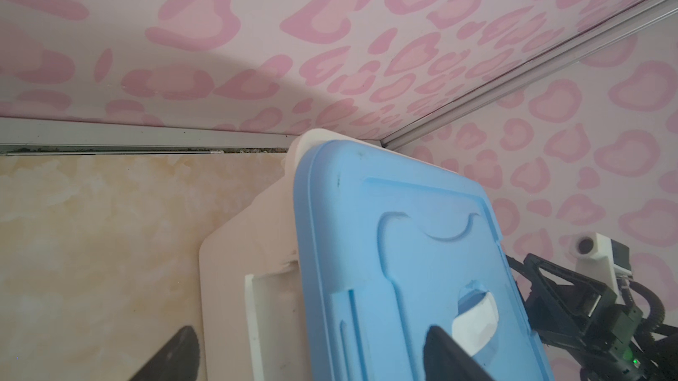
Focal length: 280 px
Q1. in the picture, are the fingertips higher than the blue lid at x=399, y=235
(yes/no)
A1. no

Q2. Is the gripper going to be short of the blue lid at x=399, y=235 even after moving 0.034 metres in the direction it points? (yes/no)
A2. yes

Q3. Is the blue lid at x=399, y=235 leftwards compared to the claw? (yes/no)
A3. no

